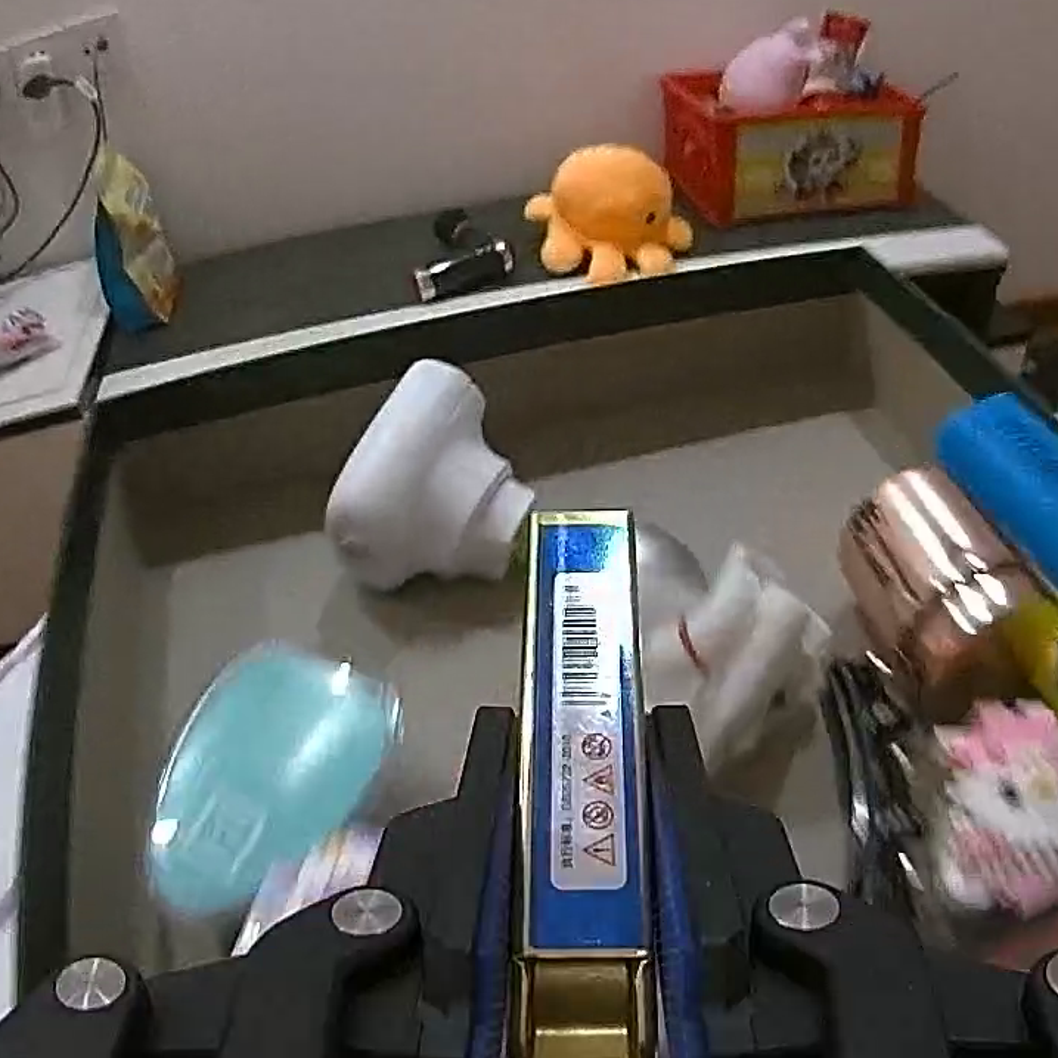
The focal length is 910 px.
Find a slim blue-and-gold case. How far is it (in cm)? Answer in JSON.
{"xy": [585, 694], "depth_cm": 10.9}
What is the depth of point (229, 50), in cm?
103.5
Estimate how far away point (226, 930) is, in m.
0.169
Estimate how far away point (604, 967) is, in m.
0.088
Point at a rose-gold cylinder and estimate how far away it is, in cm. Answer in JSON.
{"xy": [933, 570], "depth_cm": 21.6}
